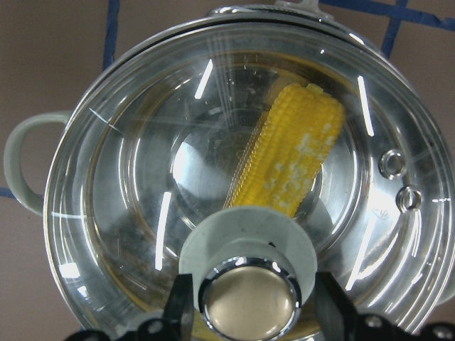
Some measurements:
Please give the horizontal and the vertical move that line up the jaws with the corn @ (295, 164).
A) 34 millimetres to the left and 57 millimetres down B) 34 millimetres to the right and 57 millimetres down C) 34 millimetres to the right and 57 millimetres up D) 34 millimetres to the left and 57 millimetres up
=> C)
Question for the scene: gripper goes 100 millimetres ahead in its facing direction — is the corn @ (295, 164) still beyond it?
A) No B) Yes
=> A)
